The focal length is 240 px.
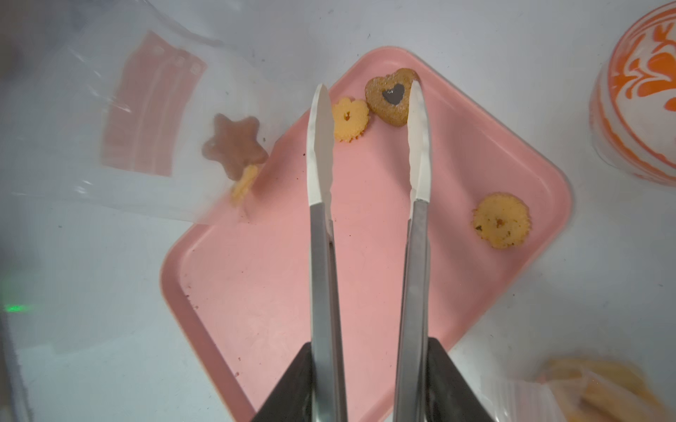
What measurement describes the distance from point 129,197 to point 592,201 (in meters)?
0.44

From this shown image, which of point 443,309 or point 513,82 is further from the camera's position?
point 513,82

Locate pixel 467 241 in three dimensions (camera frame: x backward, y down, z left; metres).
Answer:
(-0.194, 0.017, -0.095)

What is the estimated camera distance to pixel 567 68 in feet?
0.71

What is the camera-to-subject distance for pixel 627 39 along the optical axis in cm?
16.3

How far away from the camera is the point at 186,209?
239 millimetres

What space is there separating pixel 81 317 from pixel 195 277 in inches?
4.92

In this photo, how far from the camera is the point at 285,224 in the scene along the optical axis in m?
0.22

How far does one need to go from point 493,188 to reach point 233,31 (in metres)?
0.34

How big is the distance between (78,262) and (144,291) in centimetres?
8.9

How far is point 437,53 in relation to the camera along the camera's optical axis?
0.24 m

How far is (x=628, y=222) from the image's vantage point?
18.2 centimetres

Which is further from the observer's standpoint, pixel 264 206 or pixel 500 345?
pixel 264 206

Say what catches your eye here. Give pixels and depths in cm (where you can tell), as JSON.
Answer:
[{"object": "yellow cookie", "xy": [245, 185], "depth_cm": 22.0}, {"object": "orange patterned bowl", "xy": [639, 102]}, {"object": "pink tray", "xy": [365, 292], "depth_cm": 19.6}, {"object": "yellow ring", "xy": [351, 118]}, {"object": "brown heart", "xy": [391, 97], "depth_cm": 22.4}, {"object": "brown star", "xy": [236, 145]}]

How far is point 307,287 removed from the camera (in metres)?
0.20

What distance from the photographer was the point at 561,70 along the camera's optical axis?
21.8 centimetres

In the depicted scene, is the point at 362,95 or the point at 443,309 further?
the point at 362,95

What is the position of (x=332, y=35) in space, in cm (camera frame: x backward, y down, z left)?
(-26.4, -19.2, 2.1)
